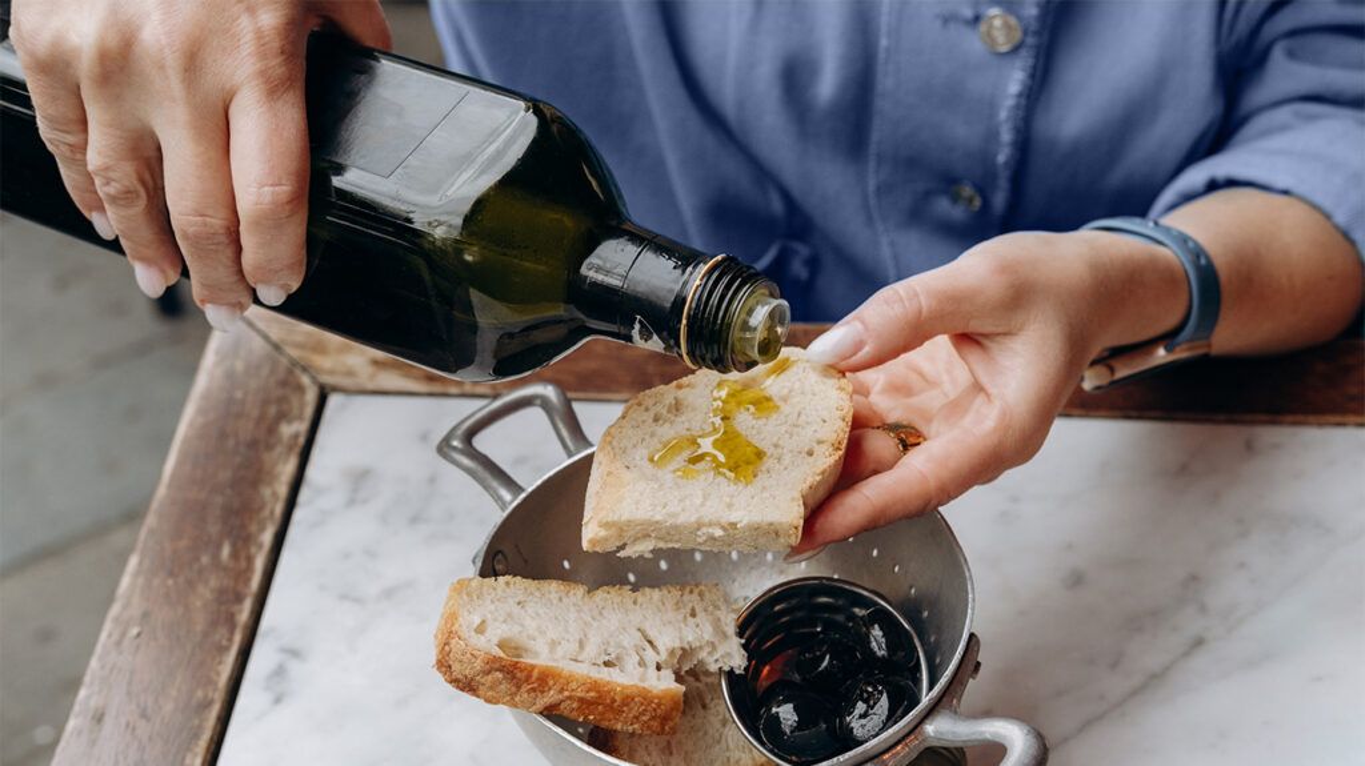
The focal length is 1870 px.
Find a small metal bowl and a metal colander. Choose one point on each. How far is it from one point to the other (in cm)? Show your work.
Small metal bowl: pixel (811, 617), depth ≈ 62.5 cm
Metal colander: pixel (859, 558), depth ≈ 64.9 cm
Offset across the image ≈ 2.5 cm
Depth offset = 64.9 - 62.5 = 2.4 cm
Distance = sqrt(offset across the image^2 + depth offset^2) = sqrt(2.5^2 + 2.4^2) = 3.5 cm
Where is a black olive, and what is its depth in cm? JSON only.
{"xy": [872, 706], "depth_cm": 57.7}
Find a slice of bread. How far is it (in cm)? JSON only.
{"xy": [583, 648], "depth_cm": 58.7}
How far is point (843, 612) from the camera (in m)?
0.62
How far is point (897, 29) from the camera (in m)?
0.72
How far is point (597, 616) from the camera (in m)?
0.60
